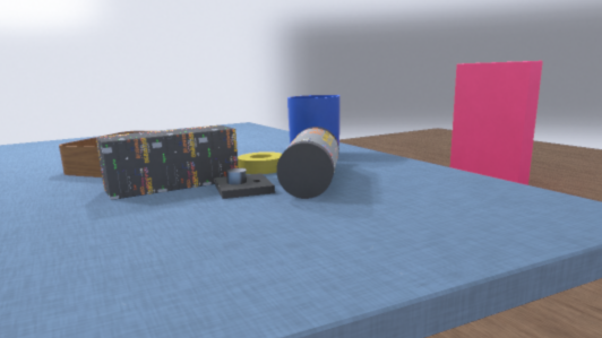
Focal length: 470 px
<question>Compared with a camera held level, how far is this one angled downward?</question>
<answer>around 12°</answer>
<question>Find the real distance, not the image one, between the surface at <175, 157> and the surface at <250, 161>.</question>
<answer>around 111 millimeters</answer>
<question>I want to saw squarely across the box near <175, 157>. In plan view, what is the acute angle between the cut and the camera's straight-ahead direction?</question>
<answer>around 30°</answer>
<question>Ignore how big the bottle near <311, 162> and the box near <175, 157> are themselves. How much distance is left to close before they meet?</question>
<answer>around 65 millimeters</answer>
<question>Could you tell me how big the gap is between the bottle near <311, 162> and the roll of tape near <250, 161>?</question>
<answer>around 21 millimeters</answer>
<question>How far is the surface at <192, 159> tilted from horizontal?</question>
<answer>around 90°</answer>
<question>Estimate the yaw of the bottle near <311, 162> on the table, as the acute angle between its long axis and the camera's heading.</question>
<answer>around 7°</answer>
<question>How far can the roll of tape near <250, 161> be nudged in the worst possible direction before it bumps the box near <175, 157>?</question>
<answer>around 20 millimeters</answer>
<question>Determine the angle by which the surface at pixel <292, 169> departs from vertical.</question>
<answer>around 0°</answer>
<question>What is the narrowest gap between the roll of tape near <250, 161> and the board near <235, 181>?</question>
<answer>around 37 millimeters</answer>
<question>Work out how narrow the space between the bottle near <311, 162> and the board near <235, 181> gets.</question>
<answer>around 12 millimeters</answer>
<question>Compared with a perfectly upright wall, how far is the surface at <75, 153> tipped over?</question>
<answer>around 1°</answer>
